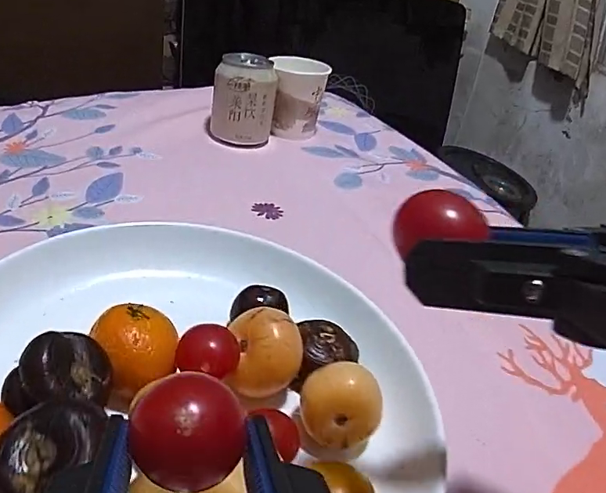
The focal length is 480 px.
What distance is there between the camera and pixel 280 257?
0.298m

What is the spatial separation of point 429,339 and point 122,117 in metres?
0.399

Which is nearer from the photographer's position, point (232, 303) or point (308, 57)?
point (232, 303)

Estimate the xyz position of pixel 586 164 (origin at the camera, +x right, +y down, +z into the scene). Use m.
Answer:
(0.928, -0.285, 1.350)

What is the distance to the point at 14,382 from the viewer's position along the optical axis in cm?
17.4

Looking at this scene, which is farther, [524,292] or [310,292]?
[310,292]

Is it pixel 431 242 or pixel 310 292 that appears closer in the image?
pixel 431 242

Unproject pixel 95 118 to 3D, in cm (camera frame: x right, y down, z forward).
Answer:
(-22.2, -14.8, 48.6)

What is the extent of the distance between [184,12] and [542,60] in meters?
1.058

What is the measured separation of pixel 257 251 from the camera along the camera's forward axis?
29.9 centimetres

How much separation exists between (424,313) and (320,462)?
184 mm

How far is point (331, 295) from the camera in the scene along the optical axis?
0.936ft

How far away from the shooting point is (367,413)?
0.211 m

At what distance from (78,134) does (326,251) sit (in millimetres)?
286

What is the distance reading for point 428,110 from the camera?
168.1cm

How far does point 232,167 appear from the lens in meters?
0.459

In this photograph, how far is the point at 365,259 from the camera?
0.378m
